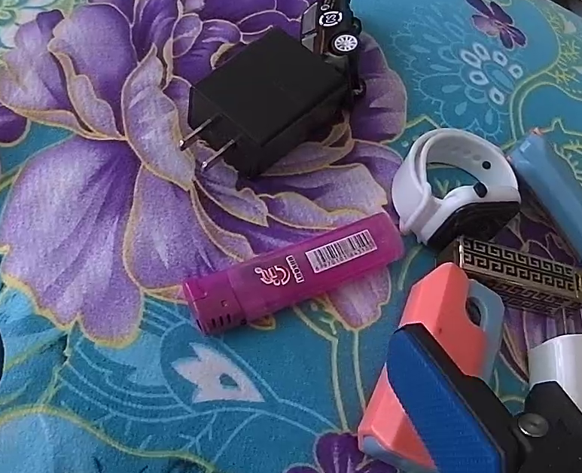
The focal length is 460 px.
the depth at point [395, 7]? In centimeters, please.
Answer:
Approximately 24.4 cm
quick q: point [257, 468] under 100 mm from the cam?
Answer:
No
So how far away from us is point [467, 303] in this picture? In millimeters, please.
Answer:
Approximately 161 mm
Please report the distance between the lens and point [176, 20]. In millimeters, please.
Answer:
Approximately 206 mm
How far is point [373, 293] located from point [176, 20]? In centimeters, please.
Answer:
Approximately 15.8 cm
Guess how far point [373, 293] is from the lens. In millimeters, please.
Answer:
Approximately 170 mm
